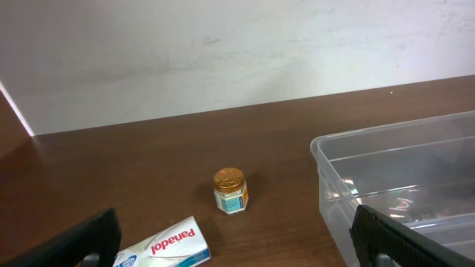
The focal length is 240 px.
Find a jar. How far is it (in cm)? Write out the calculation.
Pixel: (231, 196)
Edges: (227, 167), (234, 213)
Apparent size = √((234 - 227)² + (213 - 167)²) = 47 px
Physical size ≈ 6.1 cm
Depth = focal length × physical size / apparent size = 240 × 6.1 / 47 = 31.1 cm
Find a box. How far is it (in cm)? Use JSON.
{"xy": [396, 167], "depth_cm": 29.5}
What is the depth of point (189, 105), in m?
0.64
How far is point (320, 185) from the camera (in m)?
0.27
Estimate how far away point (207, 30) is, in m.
0.56
